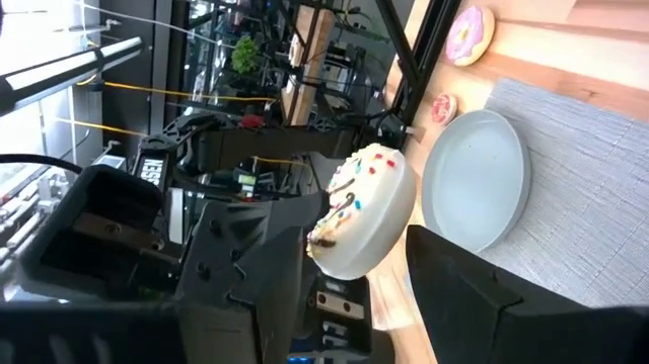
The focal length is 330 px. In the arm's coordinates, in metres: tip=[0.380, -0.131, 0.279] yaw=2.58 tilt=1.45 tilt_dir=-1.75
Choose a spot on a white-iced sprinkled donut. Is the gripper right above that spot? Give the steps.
White-iced sprinkled donut: at (367, 207)
Going straight down, the gripper lands at: (356, 242)
Error right in the picture ~ 0.020 m
Error up in the picture ~ -0.004 m
Picture right, in the arm's axes = (cos(yaw), sin(yaw)) = (cos(2.58), sin(2.58)) = (-0.846, 0.533)
Picture up, in the arm's axes = (-sin(yaw), cos(yaw)) = (-0.533, -0.846)
Move = error right * picture right + error up * picture up = 0.020 * (-0.846, 0.533) + (-0.004) * (-0.533, -0.846) = (-0.015, 0.014) m
Goal = tip + move = (0.380, -0.131) + (-0.015, 0.014) = (0.365, -0.117) m
Distance to move = sqrt((-0.015)**2 + 0.014**2) = 0.021 m
Lined up (within 0.02 m)? 0.021 >= 0.02, so no
